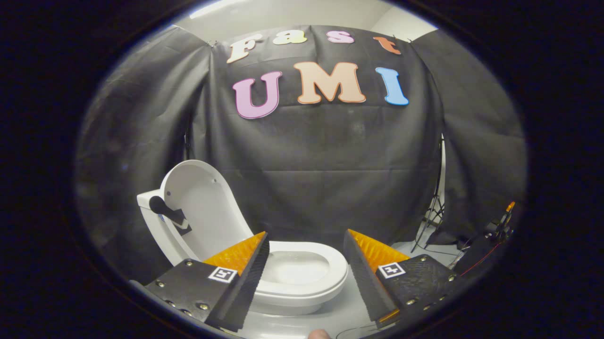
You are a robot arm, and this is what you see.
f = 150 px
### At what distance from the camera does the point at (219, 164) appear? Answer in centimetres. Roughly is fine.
Looks like 83 cm.

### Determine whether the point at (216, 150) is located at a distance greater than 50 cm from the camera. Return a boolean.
True

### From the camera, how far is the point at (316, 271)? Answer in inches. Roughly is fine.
Somewhere near 18 in.

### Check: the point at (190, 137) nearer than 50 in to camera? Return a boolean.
True

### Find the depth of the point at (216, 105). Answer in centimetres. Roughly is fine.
The camera is 77 cm from the point at (216, 105).

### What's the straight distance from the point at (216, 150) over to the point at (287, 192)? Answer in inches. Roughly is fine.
Roughly 21 in.

